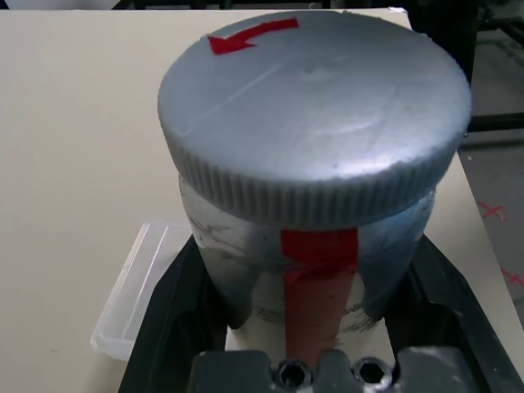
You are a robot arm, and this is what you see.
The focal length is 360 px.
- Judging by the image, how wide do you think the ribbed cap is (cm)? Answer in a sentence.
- The ribbed cap is roughly 5.1 cm across.
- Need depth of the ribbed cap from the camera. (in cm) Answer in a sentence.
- Seen from the camera, the ribbed cap lies at a depth of 5.8 cm.
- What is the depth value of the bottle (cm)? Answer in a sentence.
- The depth of the bottle is 6.4 cm.
